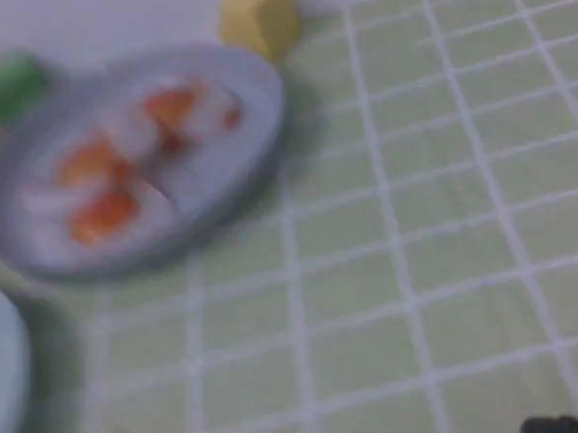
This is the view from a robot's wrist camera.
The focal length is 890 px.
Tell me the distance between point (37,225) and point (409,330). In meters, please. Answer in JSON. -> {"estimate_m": 0.226}
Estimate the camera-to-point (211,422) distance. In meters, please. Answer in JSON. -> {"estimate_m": 0.338}
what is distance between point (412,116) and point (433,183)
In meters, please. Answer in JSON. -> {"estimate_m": 0.058}
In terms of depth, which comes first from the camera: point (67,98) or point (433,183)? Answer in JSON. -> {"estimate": "point (433,183)"}
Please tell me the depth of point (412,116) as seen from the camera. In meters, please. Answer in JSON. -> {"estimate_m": 0.451}
